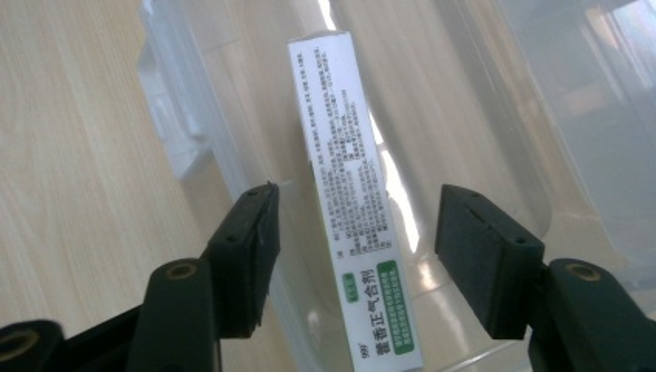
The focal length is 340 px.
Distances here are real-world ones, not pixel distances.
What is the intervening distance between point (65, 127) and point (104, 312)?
0.127m

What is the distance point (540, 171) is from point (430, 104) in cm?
9.2

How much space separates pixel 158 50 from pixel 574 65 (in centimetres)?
27.4

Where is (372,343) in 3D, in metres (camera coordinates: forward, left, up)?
(0.130, -0.018, -0.061)

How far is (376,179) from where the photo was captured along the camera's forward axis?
5.36 inches

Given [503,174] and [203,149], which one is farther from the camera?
[503,174]

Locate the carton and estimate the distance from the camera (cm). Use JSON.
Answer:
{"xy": [351, 192], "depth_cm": 13.4}

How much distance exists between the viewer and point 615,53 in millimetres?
245

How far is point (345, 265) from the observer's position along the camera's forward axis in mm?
132

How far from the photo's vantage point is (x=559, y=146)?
24.0 cm

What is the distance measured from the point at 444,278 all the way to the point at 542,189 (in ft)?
0.310

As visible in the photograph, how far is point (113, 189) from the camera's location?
225 mm

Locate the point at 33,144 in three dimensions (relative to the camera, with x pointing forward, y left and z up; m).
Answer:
(0.226, 0.199, 0.029)

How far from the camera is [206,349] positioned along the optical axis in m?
0.049

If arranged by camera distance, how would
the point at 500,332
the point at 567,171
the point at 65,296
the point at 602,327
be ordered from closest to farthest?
the point at 602,327 → the point at 500,332 → the point at 65,296 → the point at 567,171

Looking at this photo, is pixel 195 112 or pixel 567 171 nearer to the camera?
pixel 195 112

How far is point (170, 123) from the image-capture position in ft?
0.564

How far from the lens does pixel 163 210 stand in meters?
0.225
